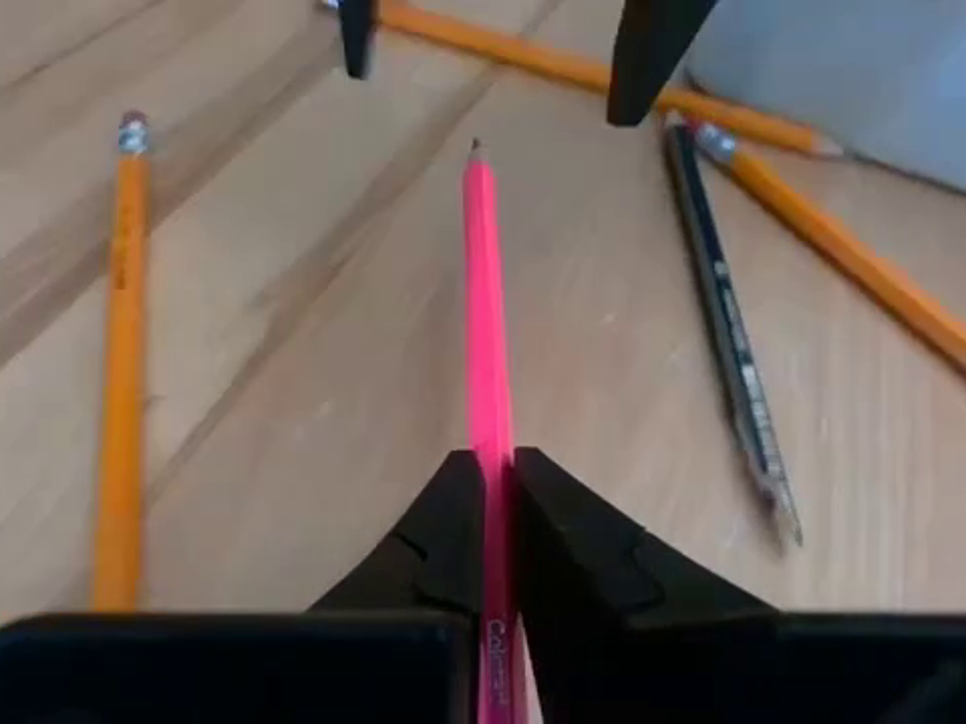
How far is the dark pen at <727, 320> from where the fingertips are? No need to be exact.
3 inches
